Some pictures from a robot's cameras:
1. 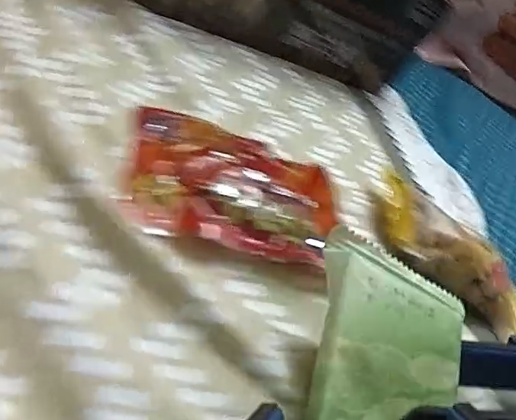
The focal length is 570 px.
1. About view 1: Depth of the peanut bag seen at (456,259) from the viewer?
24.1 cm
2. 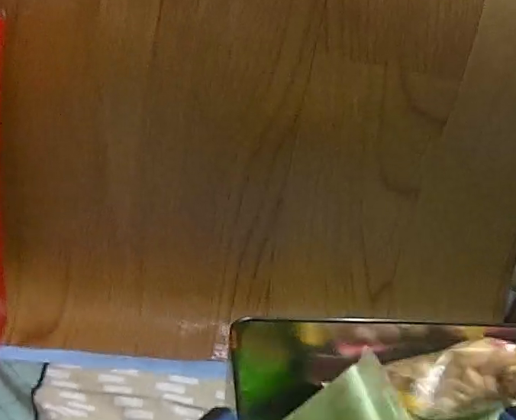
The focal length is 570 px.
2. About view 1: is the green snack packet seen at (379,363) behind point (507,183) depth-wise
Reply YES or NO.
NO
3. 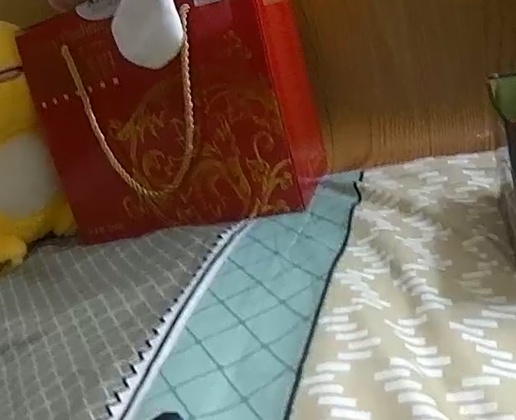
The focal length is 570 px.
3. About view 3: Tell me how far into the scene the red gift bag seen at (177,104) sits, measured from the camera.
40.0 cm
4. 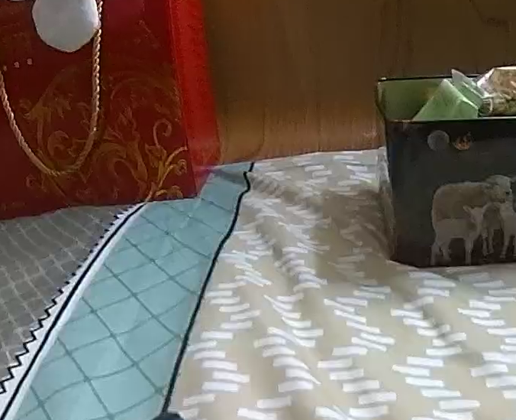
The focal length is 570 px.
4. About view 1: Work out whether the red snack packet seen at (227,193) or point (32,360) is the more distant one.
the red snack packet seen at (227,193)
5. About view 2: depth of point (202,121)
31.7 cm
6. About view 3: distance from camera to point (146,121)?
41.2 cm
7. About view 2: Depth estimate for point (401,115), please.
31.8 cm
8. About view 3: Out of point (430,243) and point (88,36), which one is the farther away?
point (88,36)
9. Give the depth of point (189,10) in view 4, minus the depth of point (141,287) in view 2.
7.2 cm
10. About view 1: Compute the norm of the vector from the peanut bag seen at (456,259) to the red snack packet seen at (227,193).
11.2 cm
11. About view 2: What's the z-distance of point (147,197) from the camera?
33.4 cm
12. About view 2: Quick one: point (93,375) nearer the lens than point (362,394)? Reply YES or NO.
NO
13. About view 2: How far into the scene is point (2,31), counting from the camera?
28.0 cm
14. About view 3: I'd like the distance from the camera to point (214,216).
43.3 cm
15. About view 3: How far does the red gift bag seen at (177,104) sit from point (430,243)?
20.4 cm
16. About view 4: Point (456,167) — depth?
26.5 cm
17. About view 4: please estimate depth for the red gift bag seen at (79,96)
40.9 cm
